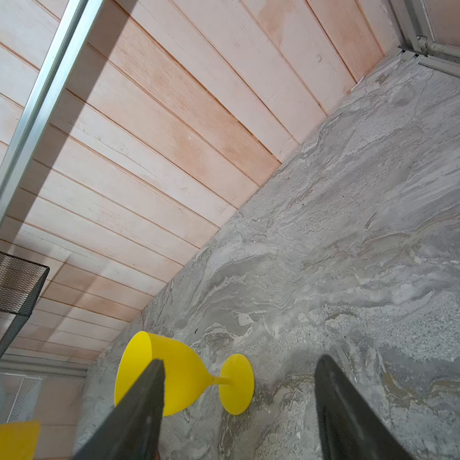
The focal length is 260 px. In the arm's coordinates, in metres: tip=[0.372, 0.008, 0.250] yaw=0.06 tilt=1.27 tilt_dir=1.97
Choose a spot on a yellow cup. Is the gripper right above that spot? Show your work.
Yellow cup: pixel (188, 379)
Going straight down, the gripper lands at: (437, 413)
Error right in the picture ≈ -0.215 m
Error up in the picture ≈ 0.035 m
Picture right, in the arm's axes = (cos(yaw), sin(yaw)) = (cos(0.06), sin(0.06)) = (0.998, 0.060)
Picture up, in the arm's axes = (-sin(yaw), cos(yaw)) = (-0.060, 0.998)
Move = error right × picture right + error up × picture up = -0.215 × (0.998, 0.060) + 0.035 × (-0.060, 0.998) = (-0.217, 0.022) m
Goal = tip + move = (0.372, 0.008) + (-0.217, 0.022) = (0.155, 0.030) m
Distance to move = √((-0.217)² + 0.022²) = 0.218 m
Lined up (within 0.02 m)? 0.218 ≥ 0.02, so no
